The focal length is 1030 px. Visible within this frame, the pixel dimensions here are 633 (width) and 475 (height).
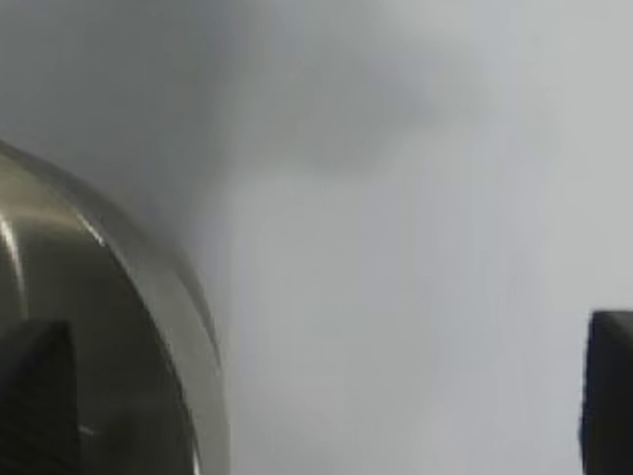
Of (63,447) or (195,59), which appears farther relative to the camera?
(195,59)

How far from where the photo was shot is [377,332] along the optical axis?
333mm

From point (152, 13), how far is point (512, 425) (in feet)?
0.58

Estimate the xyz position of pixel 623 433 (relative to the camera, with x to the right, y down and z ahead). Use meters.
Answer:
(0.032, 0.020, 0.111)

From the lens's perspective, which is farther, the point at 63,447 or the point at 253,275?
the point at 253,275

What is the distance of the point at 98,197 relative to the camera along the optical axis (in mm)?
336

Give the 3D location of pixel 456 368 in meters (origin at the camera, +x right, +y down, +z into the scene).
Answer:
(0.043, 0.040, 0.327)

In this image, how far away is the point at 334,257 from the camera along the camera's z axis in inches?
13.23

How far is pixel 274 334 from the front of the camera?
34.1 centimetres

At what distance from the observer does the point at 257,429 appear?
1.126ft

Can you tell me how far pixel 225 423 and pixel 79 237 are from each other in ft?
0.26

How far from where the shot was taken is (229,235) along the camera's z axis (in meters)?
0.34

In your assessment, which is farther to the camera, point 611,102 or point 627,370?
point 611,102

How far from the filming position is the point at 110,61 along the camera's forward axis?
1.160ft

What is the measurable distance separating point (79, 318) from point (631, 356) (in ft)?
0.88

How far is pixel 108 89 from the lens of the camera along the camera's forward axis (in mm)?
354

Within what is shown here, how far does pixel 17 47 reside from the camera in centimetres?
36.2

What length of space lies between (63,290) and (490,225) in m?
0.14

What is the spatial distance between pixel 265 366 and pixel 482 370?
0.227 feet

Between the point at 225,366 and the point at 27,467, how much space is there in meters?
0.24

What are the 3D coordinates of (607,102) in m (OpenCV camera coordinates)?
(0.089, -0.041, 0.315)
